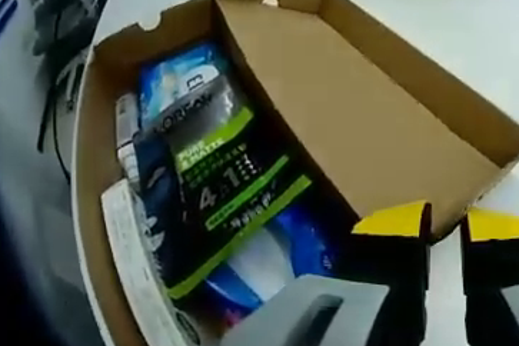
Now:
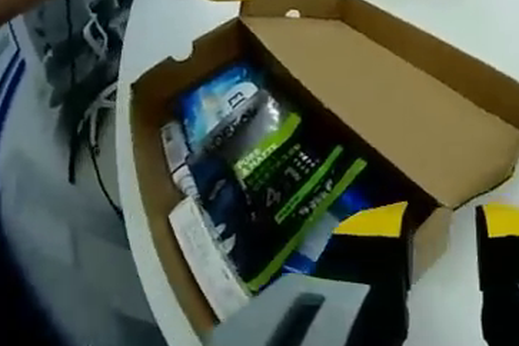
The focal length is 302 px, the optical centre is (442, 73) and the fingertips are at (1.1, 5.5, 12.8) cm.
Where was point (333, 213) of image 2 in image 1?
[270, 230]
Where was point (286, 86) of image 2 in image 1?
[243, 77]
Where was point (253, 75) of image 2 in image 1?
[218, 58]
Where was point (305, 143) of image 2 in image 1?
[251, 145]
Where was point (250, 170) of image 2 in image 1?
[191, 164]
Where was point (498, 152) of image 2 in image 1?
[464, 185]
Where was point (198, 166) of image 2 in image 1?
[144, 146]
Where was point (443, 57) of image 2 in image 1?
[424, 74]
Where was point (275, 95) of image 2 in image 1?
[232, 84]
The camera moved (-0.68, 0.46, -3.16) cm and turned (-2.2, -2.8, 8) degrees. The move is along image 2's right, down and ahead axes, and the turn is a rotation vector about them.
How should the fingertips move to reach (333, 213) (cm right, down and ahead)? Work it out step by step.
Match in image 1: (270, 230)
Lens distortion: too large to triangulate
Depth: about 15.7 cm
Right of the camera: about -6.5 cm
Down from the camera: about 8.3 cm
From the fingertips = (right, down, depth) - fingertips = (-6.5, 8.3, 15.7) - (1.1, 5.5, 12.8) = (-7.6, 2.8, 2.9) cm
Would the fingertips close on that exact spot? no
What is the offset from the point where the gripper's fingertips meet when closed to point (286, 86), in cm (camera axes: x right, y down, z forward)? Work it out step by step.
Match in image 1: (243, 77)
Lens distortion: too large to triangulate
Depth: about 23.1 cm
Right of the camera: about -13.2 cm
Down from the camera: about 1.1 cm
From the fingertips = (right, down, depth) - fingertips = (-13.2, 1.1, 23.1) - (1.1, 5.5, 12.8) = (-14.3, -4.4, 10.3) cm
Would the fingertips close on that exact spot? no
